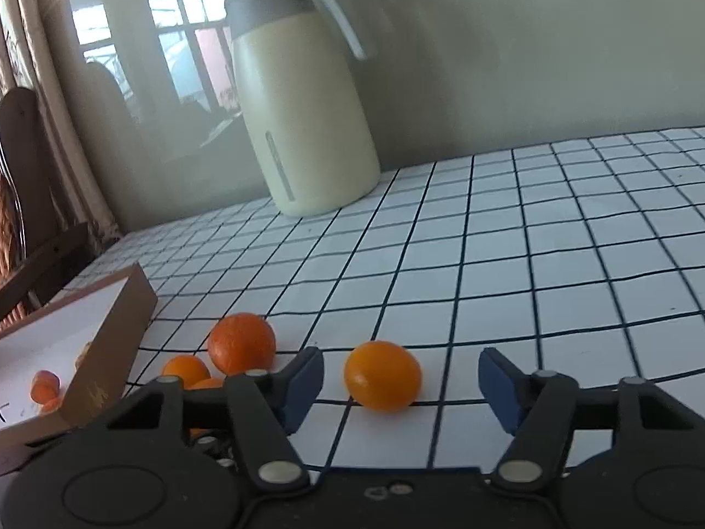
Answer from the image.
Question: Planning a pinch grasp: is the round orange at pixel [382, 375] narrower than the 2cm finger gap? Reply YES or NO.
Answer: NO

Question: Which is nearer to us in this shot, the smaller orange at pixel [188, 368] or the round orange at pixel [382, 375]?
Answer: I'd say the round orange.

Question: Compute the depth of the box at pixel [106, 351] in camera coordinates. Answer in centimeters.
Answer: 24.1cm or so.

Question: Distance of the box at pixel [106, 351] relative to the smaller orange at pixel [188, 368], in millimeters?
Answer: Looks like 98mm.

